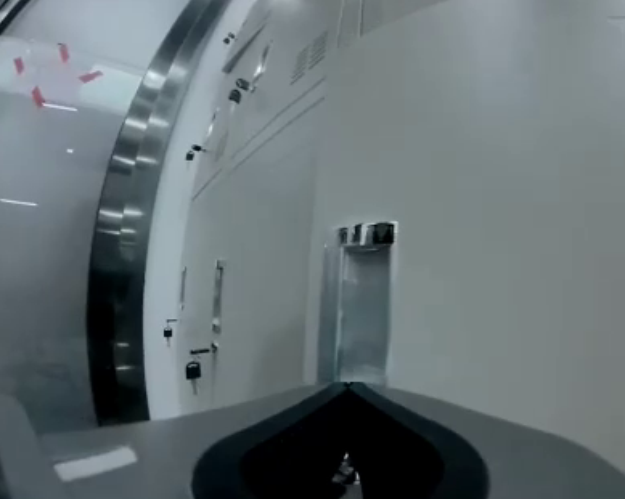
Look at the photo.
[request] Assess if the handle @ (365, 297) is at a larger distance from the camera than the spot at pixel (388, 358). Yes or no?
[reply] Yes.
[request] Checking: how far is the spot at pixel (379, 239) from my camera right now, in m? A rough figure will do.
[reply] It's 0.15m away.
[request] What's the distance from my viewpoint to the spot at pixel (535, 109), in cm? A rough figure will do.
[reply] 8cm or so.
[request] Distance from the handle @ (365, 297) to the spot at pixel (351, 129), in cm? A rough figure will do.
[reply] Straight line: 14cm.
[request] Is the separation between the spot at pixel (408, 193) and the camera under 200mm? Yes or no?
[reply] Yes.
